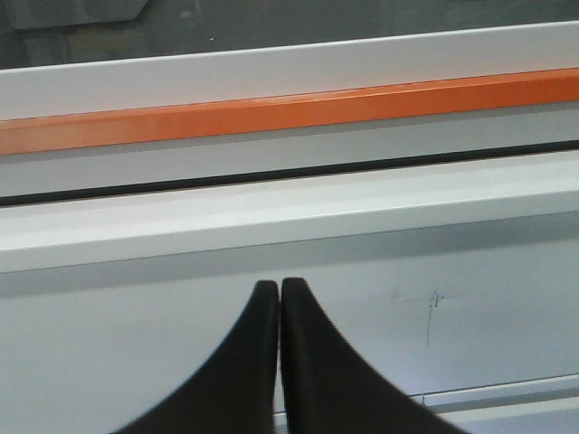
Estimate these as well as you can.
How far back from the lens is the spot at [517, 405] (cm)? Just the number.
42.7

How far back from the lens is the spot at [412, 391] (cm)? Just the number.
41.6

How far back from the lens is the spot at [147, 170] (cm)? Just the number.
36.2

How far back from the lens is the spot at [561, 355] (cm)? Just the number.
41.5

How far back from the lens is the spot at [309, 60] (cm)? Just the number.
33.7

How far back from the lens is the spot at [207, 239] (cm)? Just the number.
32.6

